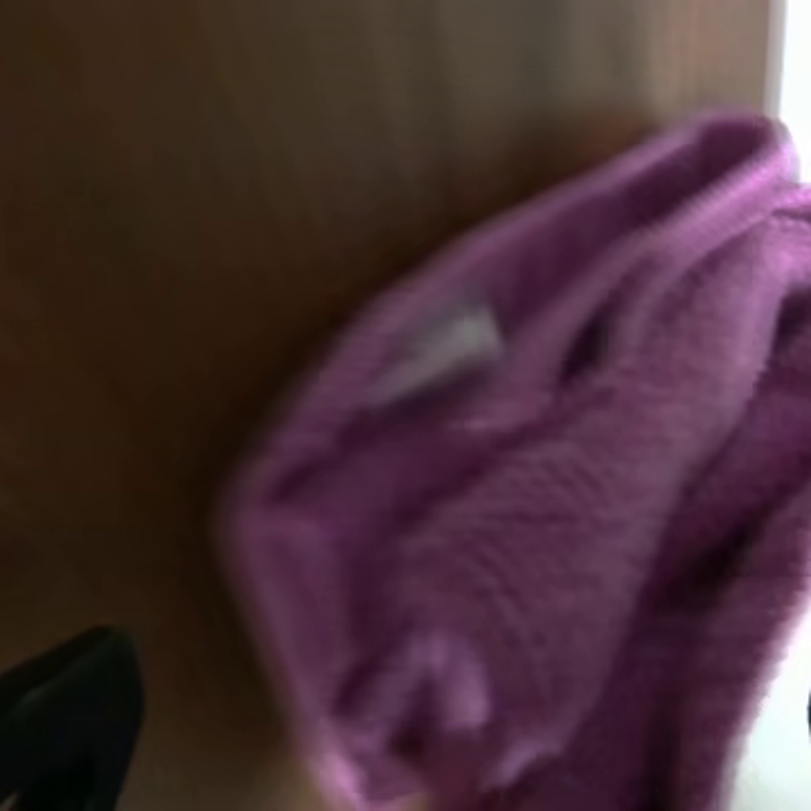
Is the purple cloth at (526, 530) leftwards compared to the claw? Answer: No
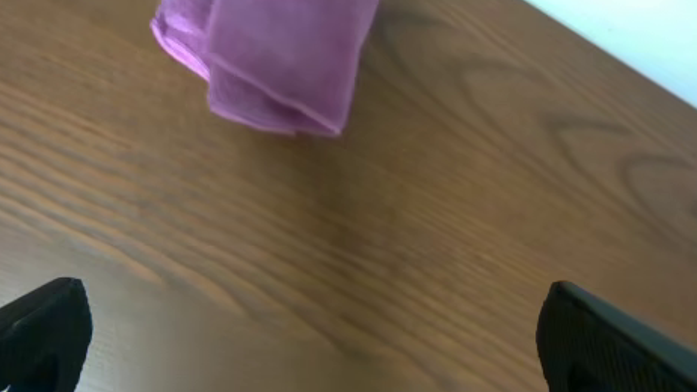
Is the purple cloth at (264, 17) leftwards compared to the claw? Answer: Yes
